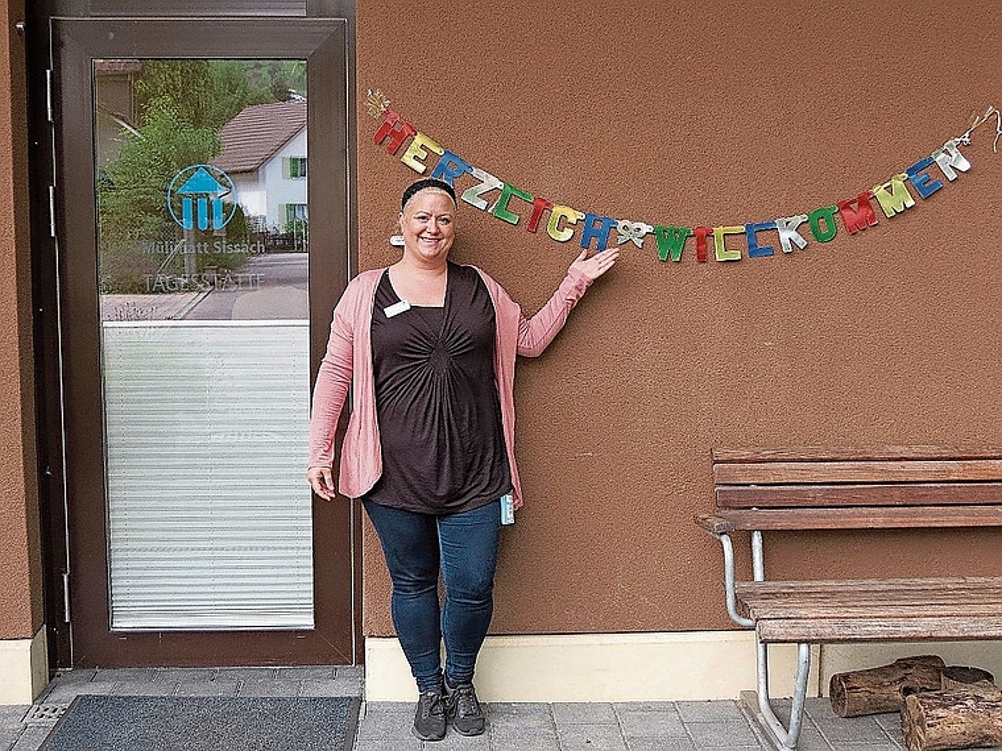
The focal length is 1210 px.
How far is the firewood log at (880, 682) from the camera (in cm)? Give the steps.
Edges: (829, 696), (944, 668)
Physical size ≈ 38.1 cm
Apparent size = √((944 − 829)² + (696 − 668)²) = 118 px
Distance from the camera = focal length × physical size ÷ apparent size = 1210 × 38.1 ÷ 118 = 390.7 cm
